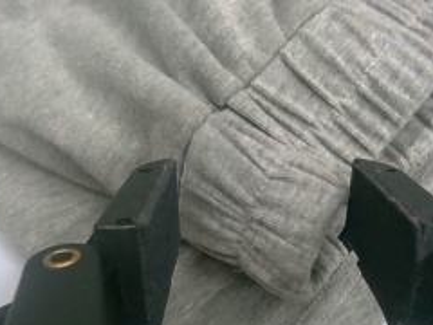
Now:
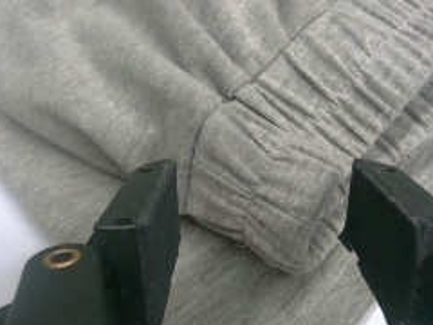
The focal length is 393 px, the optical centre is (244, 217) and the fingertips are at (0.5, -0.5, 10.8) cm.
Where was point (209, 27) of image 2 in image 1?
[197, 27]
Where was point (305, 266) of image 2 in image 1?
[307, 295]
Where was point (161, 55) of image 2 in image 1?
[144, 59]
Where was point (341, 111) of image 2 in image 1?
[345, 118]
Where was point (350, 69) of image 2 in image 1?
[354, 71]
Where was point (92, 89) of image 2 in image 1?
[69, 99]
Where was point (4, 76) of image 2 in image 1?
out of view
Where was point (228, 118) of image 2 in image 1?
[219, 131]
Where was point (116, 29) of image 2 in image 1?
[93, 32]
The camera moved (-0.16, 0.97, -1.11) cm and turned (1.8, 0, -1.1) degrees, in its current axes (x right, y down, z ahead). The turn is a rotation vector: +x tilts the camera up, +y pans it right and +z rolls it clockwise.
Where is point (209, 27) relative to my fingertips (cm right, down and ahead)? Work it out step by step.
In image 1: (197, 27)
Lens distortion: small
Corrected for the turn = (197, 27) rotated by (-1.8, 0, 1.1) degrees = (201, 41)
Shift in y = 41 − 27 = 14 px
Pixels from centre = 41 − 217 = -176 px
Depth = (focal length × move down − pixels from centre × move ahead) / shift = (393 × 0.97 − (-176) × (-1.11)) / 14 = (381.21 − 195.36) / 14 = 185.85 / 14 = 13.3 cm
Right of the camera = (x − centre x) × depth / focal length = (209 − 244) × 13.3 / 393 = -1.2 cm
Down from the camera = (y − centre y) × depth / focal length = (27 − 217) × 13.3 / 393 = -6.4 cm
Offset = (right, down, depth) − fingertips = (-1.2, -6.4, 13.3) − (0.5, -0.5, 10.8) = (-1.7, -5.9, 2.5) cm
Between the fingers? no
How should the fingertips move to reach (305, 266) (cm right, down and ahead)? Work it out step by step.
In image 1: (307, 295)
Lens distortion: small
Corrected for the turn = (307, 295) rotated by (-1.8, 0, 1.1) degrees = (306, 309)
Shift in y = 309 − 266 = 43 px
Pixels from centre = 309 − 217 = 92 px
Depth = (focal length × move down − pixels from centre × move ahead) / shift = (393 × 0.97 − 92 × (-1.11)) / 43 = (381.21 − (-102.12)) / 43 = 483.33 / 43 = 11.2 cm
Right of the camera = (x − centre x) × depth / focal length = (305 − 244) × 11.2 / 393 = 1.7 cm
Down from the camera = (y − centre y) × depth / focal length = (266 − 217) × 11.2 / 393 = 1.4 cm
Offset = (right, down, depth) − fingertips = (1.7, 1.4, 11.2) − (0.5, -0.5, 10.8) = (1.2, 1.9, 0.4) cm
Between the fingers? no
